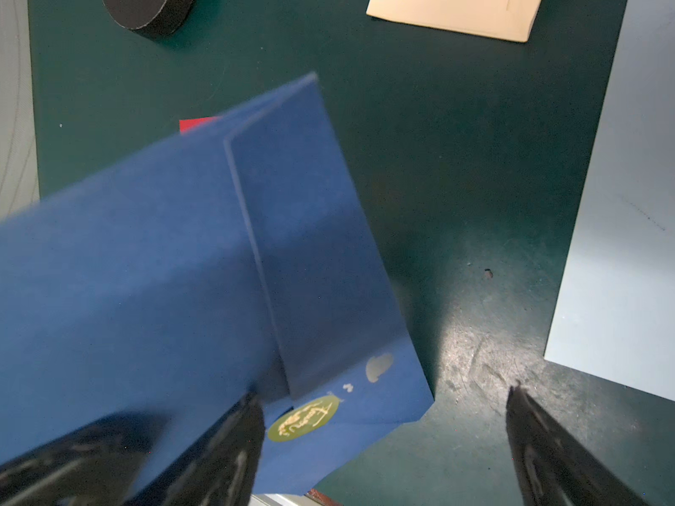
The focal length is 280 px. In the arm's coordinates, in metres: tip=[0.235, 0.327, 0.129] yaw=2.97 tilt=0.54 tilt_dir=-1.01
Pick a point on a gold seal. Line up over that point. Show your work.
Gold seal: at (303, 418)
Spot straight below the gripper: (441, 314)
Error right in the picture ~ -0.041 m
Error up in the picture ~ -0.021 m
Picture right, in the arm's axes = (cos(yaw), sin(yaw)) = (cos(2.97), sin(2.97)) = (-0.985, 0.171)
Picture up, in the arm's axes = (-sin(yaw), cos(yaw)) = (-0.171, -0.985)
Move = error right * picture right + error up * picture up = -0.041 * (-0.985, 0.171) + (-0.021) * (-0.171, -0.985) = (0.044, 0.014) m
New position = tip + move = (0.235, 0.327) + (0.044, 0.014) = (0.279, 0.341) m
Distance to move = sqrt(0.044**2 + 0.014**2) = 0.046 m
Already lined up (within 0.02 m)? 0.046 >= 0.02, so no
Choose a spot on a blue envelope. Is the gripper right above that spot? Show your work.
Blue envelope: at (142, 285)
Spot straight below the gripper: (441, 314)
Error right in the picture ~ -0.038 m
Error up in the picture ~ 0.045 m
Picture right, in the arm's axes = (cos(yaw), sin(yaw)) = (cos(2.97), sin(2.97)) = (-0.985, 0.171)
Picture up, in the arm's axes = (-sin(yaw), cos(yaw)) = (-0.171, -0.985)
Move = error right * picture right + error up * picture up = -0.038 * (-0.985, 0.171) + 0.045 * (-0.171, -0.985) = (0.030, -0.051) m
New position = tip + move = (0.235, 0.327) + (0.030, -0.051) = (0.265, 0.276) m
Distance to move = sqrt(0.030**2 + (-0.051)**2) = 0.059 m
Lined up (within 0.02 m)? 0.059 >= 0.02, so no
